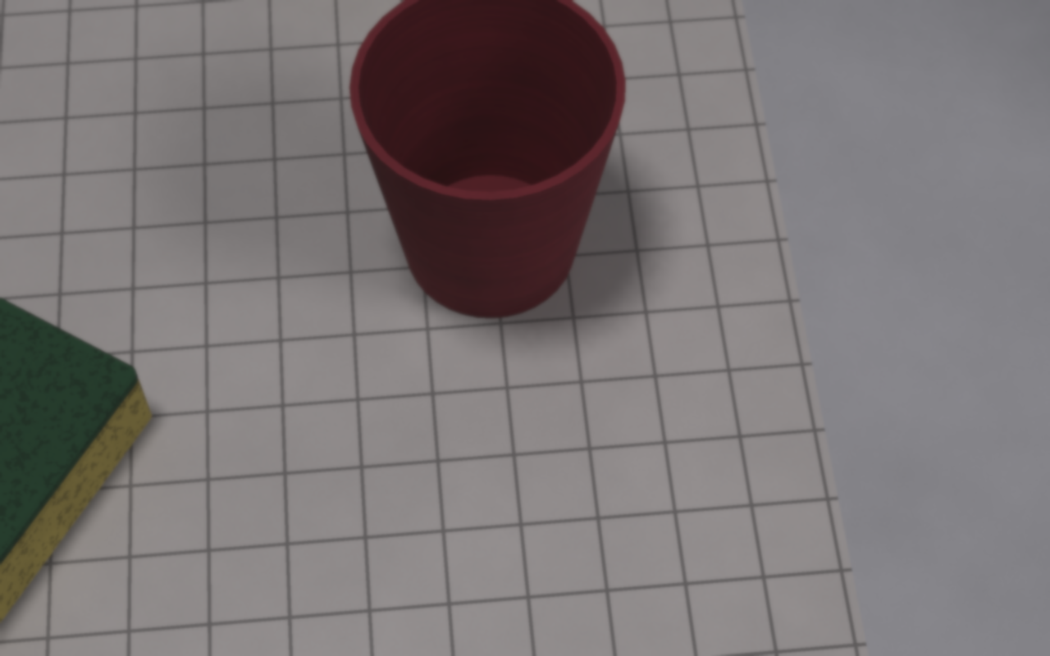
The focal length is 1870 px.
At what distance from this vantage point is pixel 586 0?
739 mm

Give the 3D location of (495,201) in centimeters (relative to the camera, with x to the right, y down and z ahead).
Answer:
(-0.9, -3.9, 57.8)

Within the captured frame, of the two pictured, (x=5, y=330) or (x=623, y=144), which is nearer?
(x=5, y=330)

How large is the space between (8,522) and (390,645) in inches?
5.00

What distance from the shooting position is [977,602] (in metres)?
0.615

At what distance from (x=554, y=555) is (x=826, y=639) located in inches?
3.65

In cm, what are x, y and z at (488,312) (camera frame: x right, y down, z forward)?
(-1.3, -0.6, 66.1)

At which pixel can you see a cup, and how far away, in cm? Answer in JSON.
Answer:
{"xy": [488, 133], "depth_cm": 67.5}

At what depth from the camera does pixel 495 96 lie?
2.165 feet

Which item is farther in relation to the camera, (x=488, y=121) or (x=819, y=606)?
(x=488, y=121)

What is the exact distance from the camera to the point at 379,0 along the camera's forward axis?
2.422ft

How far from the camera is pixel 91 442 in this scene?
60.8 cm

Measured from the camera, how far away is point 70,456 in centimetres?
60.1

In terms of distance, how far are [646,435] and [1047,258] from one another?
0.543ft

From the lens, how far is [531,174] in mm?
686

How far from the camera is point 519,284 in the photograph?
642 millimetres

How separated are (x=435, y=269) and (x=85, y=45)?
0.617 feet
